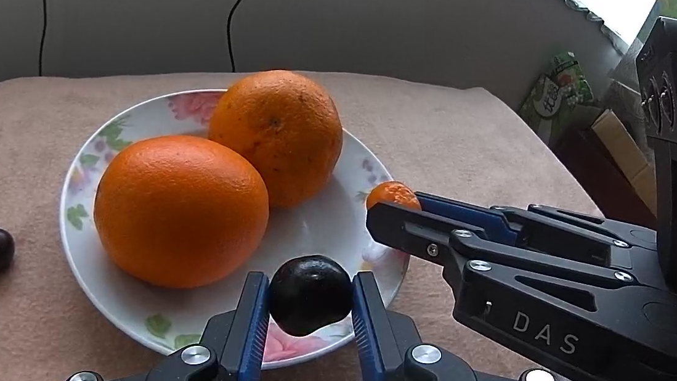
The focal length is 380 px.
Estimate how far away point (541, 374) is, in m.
0.066
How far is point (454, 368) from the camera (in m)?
0.072
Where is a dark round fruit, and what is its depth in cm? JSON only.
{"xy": [310, 295], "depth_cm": 10.7}
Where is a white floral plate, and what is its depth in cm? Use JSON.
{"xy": [90, 171], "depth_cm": 17.0}
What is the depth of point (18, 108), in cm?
21.9
